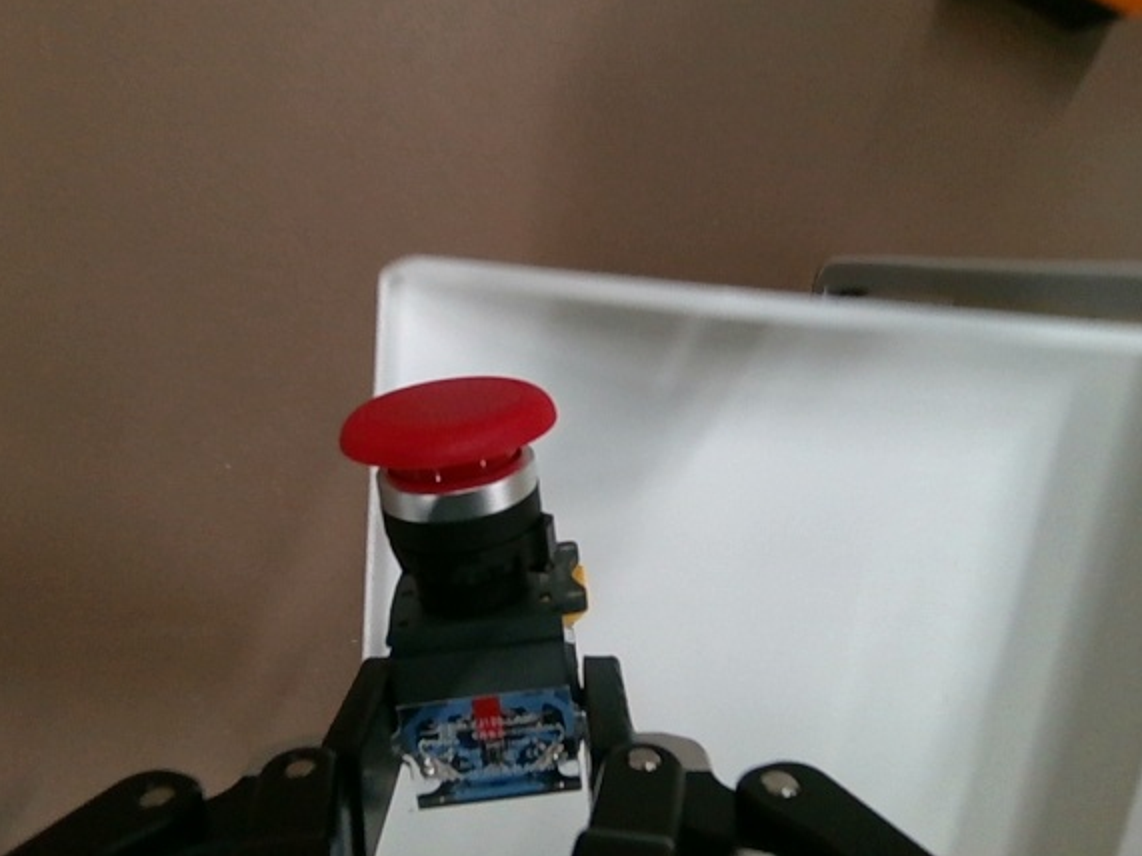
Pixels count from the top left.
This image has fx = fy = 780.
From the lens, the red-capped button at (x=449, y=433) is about 0.131 metres away.
